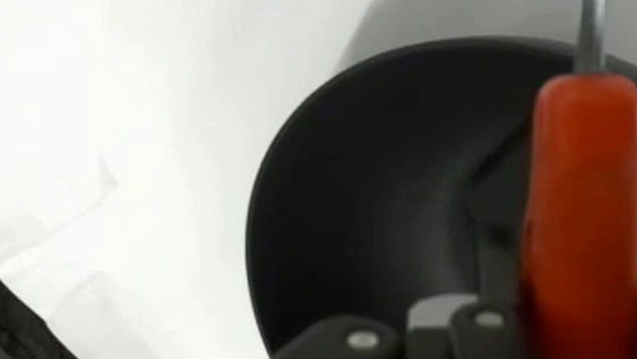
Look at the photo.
What's the depth to the surface at (562, 143) (centimetres)? Just the number.
14.4
Please determine how far apart the surface at (574, 330) and the surface at (623, 340) are. (in centimetres) Just the number.
0.9
Depth reading at the surface at (623, 340) (centimetres)? Just the number.
13.7
need distance the surface at (614, 162) to the surface at (562, 143)
(in centimetres) Just the number.
1.0
Roughly how far is the surface at (580, 342) from the surface at (623, 336) in the actual scene (centimetres)? Just the number.
0.8
Where along the depth axis is the surface at (623, 336), counting from the camera (centimetres)? Just the number.
13.7
